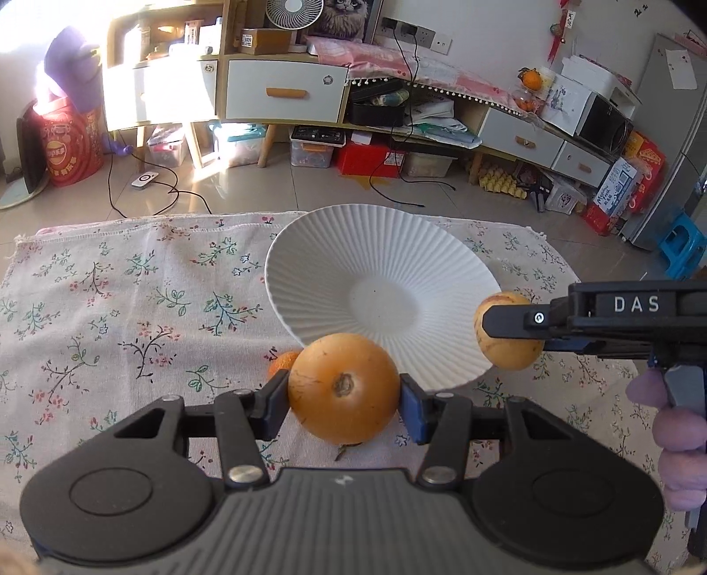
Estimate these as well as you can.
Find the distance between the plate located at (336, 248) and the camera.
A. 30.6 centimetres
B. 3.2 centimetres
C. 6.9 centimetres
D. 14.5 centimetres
A. 30.6 centimetres

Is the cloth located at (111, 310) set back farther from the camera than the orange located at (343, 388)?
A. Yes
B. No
A. Yes

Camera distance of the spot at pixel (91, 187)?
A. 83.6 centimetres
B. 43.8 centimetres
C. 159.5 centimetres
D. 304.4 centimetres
A. 83.6 centimetres

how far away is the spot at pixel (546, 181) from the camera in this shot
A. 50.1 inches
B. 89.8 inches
A. 50.1 inches

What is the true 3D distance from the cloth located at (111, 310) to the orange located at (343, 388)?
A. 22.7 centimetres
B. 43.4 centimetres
A. 22.7 centimetres

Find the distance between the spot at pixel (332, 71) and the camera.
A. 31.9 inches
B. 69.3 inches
A. 31.9 inches

